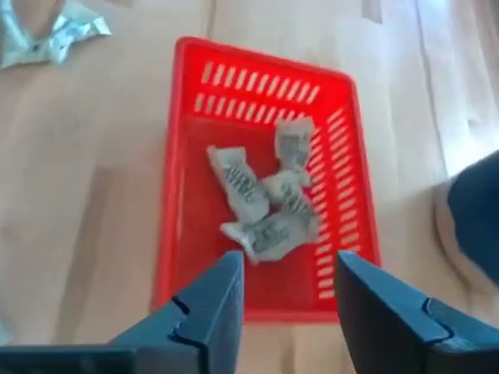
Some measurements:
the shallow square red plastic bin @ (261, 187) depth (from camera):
0.241 metres
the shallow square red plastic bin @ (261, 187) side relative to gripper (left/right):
left
